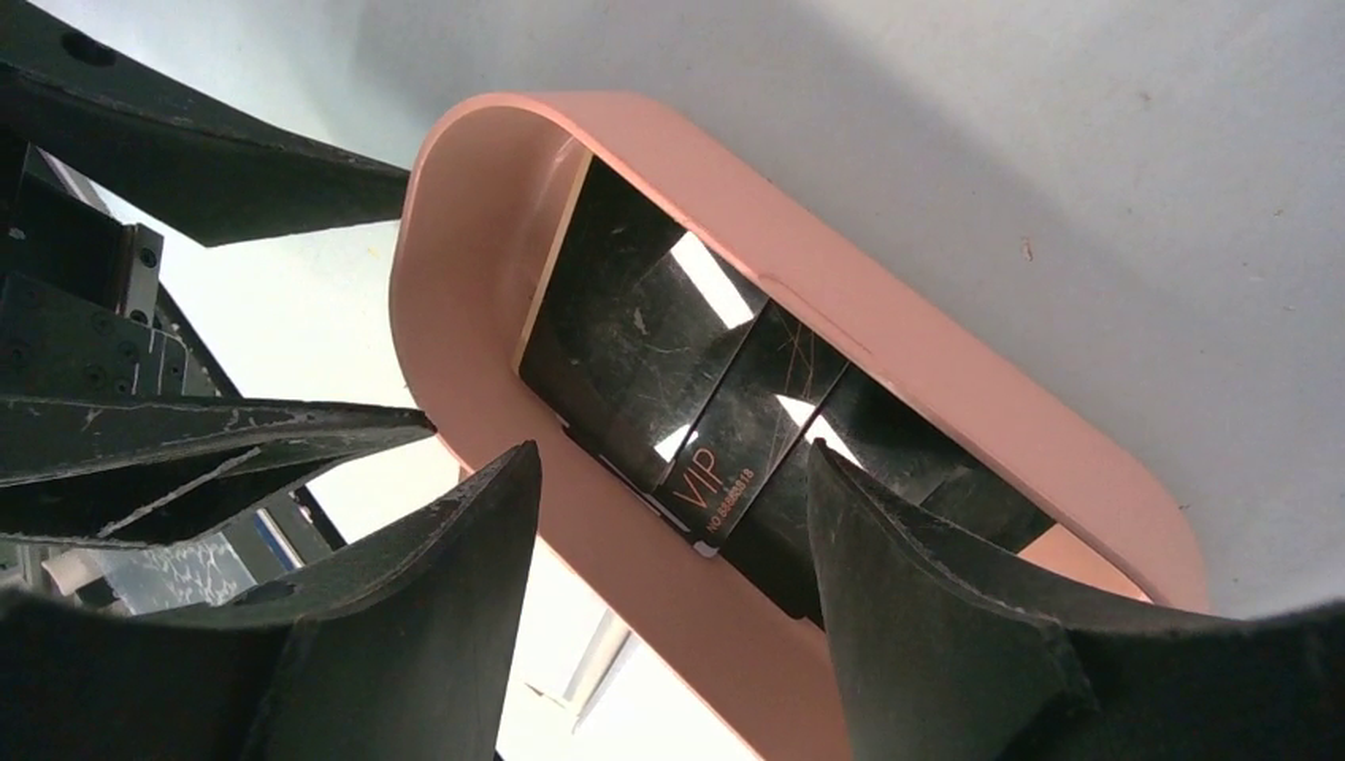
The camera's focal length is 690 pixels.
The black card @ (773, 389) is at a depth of 0.16 meters.
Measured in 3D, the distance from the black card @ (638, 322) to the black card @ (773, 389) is 0.04 meters.
